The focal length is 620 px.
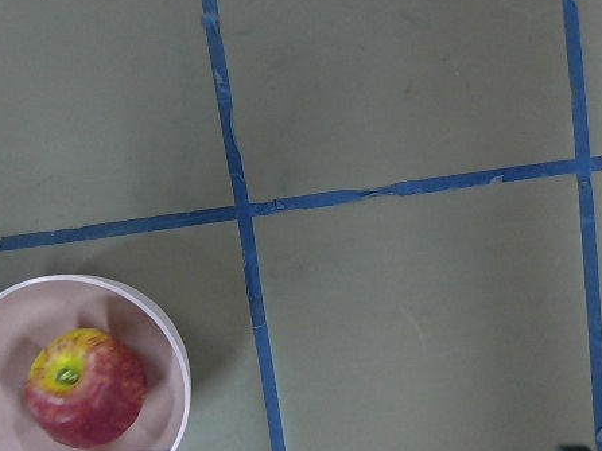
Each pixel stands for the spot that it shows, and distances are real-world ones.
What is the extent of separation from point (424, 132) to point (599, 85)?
0.122 metres

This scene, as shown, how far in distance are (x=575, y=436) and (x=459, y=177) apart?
0.212 meters

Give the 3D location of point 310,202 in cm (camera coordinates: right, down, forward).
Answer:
(0.7, -1.6, 43.7)

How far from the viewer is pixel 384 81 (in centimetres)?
42.4

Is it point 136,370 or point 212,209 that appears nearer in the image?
point 136,370

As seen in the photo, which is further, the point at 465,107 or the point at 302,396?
the point at 302,396

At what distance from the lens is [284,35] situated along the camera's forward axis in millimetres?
422

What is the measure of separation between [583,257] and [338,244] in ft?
0.568

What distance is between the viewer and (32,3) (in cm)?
42.7

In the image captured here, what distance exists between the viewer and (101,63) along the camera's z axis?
43.0 centimetres

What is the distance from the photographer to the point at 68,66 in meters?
0.431

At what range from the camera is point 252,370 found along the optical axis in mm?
455

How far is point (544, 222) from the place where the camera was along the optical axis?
0.432 meters

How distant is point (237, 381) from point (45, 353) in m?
0.133

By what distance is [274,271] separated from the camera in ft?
1.459

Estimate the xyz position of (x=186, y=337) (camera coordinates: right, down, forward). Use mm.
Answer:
(-83, 81, 455)

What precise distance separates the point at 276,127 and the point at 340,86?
0.051m

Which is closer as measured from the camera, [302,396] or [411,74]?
[411,74]

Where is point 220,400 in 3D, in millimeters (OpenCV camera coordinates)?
(-60, 129, 460)

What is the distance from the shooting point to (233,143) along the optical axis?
0.434m

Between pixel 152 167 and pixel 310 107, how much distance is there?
0.386 feet
